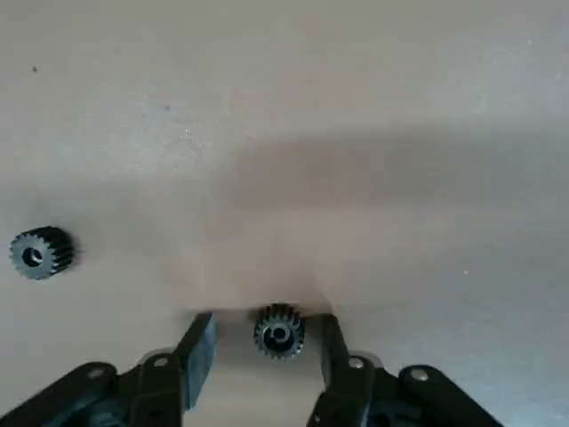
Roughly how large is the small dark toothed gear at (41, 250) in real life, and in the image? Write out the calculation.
True size ≈ 2.1 cm
Edges: (34, 228), (50, 276)
Apparent size = sqrt((50 - 34)^2 + (276 - 228)^2) = 51 px
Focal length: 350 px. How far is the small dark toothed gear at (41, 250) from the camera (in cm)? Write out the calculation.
Distance = focal length * true size / apparent size = 350 * 2.1 / 51 = 14.4 cm
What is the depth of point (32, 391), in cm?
16.9
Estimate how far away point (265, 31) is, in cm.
13.3
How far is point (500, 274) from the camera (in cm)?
14.6
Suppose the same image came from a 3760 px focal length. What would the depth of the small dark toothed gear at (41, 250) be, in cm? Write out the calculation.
Distance = focal length * true size / apparent size = 3760 * 2.1 / 51 = 154.8 cm
